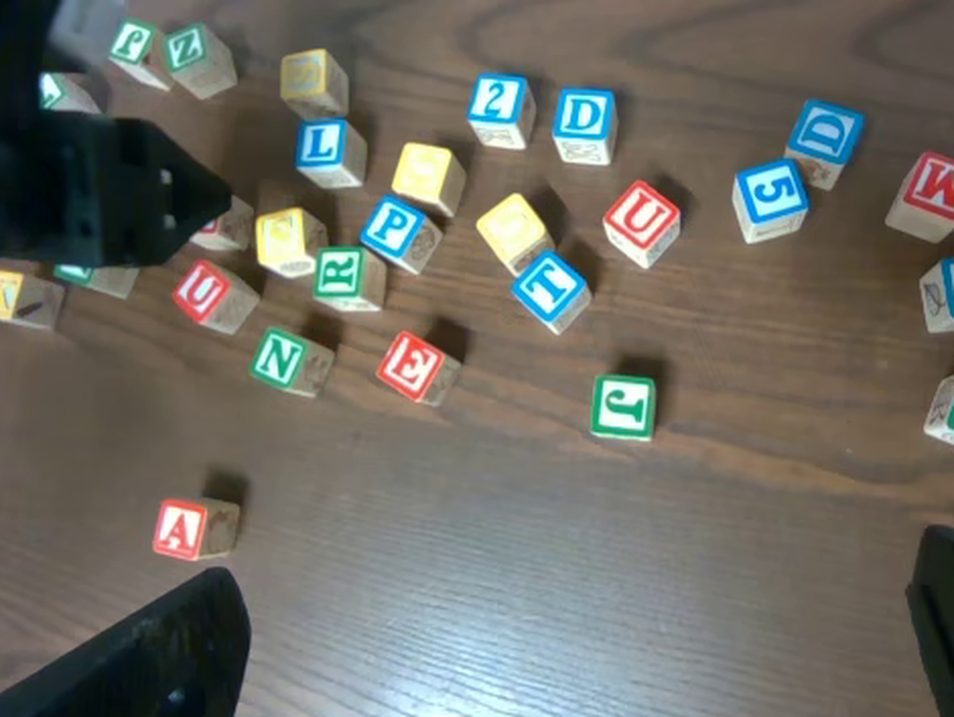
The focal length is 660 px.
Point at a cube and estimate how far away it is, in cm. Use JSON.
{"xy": [942, 181], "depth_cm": 32.1}
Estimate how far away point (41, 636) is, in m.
0.40
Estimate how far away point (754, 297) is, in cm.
35.8
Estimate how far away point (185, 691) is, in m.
0.08
